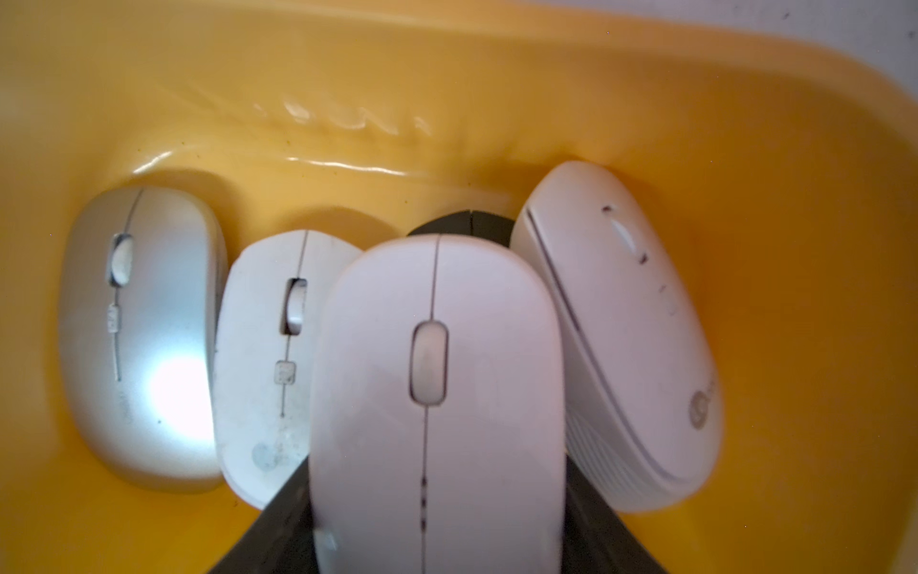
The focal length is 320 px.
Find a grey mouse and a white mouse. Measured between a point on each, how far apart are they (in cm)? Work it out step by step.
Grey mouse: at (145, 258), depth ≈ 11.0 cm
White mouse: at (285, 271), depth ≈ 10.9 cm
Difference across the image ≈ 4.9 cm
Depth difference = 11.0 − 10.9 = 0.1 cm
Straight-line distance = √(difference across the image² + depth difference²) = √(4.9² + 0.1²) = 4.9 cm
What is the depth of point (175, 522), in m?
0.122
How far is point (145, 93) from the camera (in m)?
0.095
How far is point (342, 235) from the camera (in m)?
0.123
